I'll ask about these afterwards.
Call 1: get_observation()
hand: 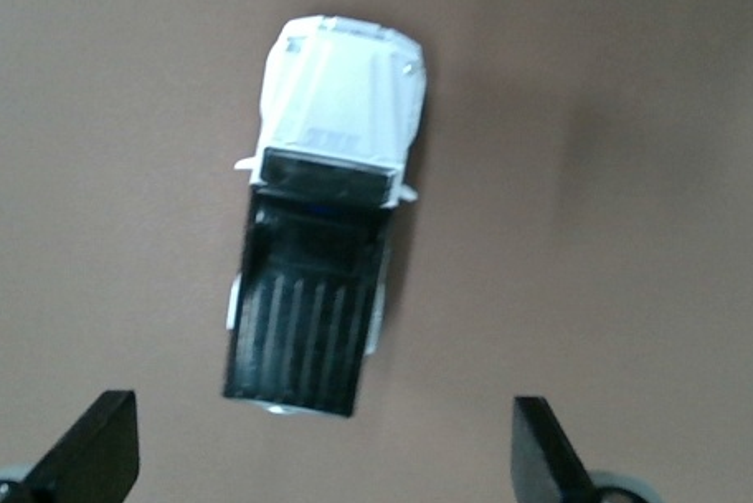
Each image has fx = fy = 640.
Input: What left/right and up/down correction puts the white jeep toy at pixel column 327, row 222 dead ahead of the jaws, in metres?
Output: left by 0.003 meters, up by 0.040 meters
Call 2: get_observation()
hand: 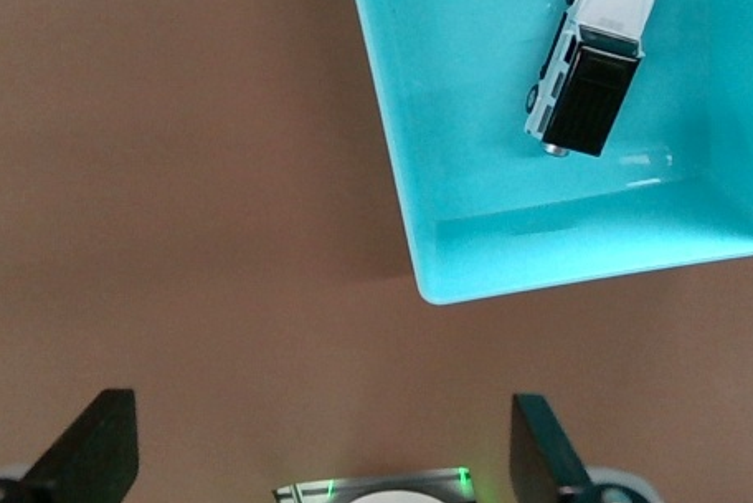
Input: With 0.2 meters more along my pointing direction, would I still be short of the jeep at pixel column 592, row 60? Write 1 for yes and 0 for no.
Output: 1
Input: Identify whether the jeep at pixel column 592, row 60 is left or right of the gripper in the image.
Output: right
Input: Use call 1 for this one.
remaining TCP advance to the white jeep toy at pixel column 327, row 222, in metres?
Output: 0.044 meters
